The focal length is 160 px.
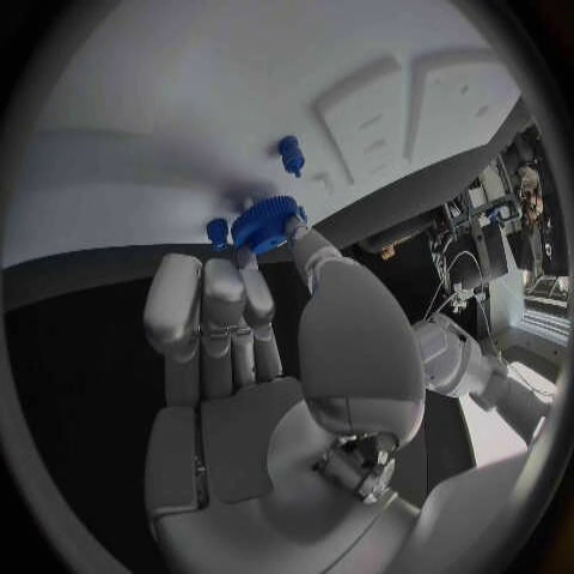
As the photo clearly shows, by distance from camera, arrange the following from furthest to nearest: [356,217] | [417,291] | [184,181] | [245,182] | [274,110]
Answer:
[417,291] → [356,217] → [245,182] → [184,181] → [274,110]

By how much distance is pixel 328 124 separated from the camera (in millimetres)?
74

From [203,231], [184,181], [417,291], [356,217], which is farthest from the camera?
[417,291]

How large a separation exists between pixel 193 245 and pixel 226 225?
0.069m

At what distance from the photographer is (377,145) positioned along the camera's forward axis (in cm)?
9.6

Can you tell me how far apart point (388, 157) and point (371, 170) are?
21 millimetres

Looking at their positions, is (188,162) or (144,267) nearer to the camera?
(188,162)

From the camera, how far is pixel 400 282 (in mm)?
2285

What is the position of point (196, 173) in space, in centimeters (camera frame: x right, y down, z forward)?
(-5.5, -5.8, 8.5)

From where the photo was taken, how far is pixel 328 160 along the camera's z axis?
0.376 ft

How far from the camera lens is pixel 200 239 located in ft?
0.541

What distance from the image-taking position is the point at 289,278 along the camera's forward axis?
1.073 metres

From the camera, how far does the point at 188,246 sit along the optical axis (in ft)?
0.593

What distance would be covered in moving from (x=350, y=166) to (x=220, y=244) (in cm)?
13.4

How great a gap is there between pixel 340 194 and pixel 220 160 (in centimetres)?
14.6

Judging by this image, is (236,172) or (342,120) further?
(236,172)

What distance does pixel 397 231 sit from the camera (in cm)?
108.8

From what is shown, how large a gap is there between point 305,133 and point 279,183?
0.048 m

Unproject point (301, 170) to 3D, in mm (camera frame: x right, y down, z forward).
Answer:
(16, -78, 119)

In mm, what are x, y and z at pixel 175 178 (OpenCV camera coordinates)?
(-67, -55, 79)

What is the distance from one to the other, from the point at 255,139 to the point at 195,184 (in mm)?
48

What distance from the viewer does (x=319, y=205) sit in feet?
0.627

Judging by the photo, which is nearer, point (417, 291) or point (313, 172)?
point (313, 172)
